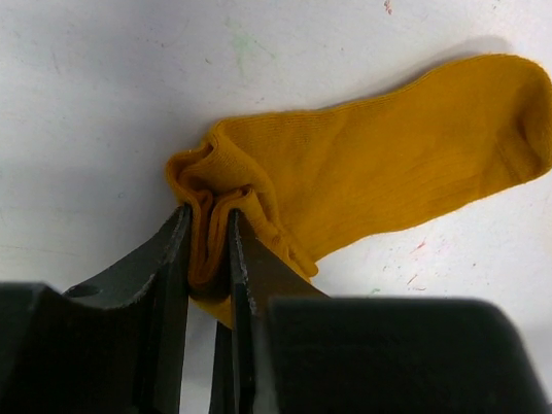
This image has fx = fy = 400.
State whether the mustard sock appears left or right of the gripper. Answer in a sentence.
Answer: To center on the mustard sock, the arm must translate right.
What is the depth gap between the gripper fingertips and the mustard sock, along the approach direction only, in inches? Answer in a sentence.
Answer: Along the gripper's pointing direction, the mustard sock lies ahead of the fingertips by 1.2 inches.
